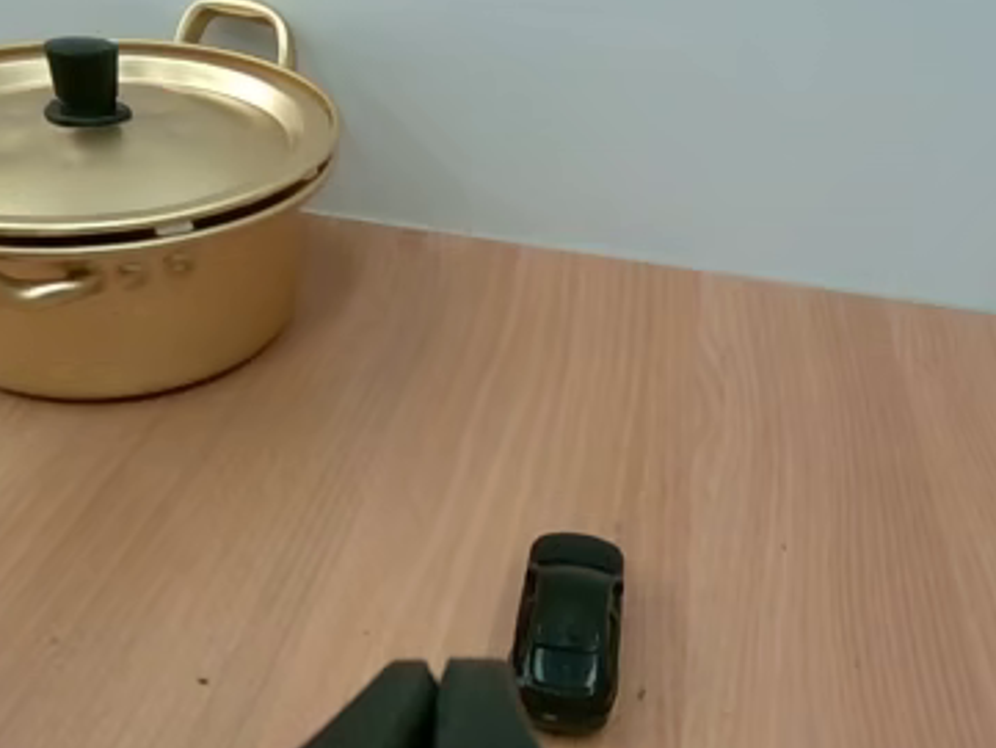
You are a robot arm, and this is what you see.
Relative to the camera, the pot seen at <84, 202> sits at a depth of 31.7 cm.
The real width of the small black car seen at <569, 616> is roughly 2.6 cm.
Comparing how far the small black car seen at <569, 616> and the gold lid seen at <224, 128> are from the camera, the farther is the gold lid.
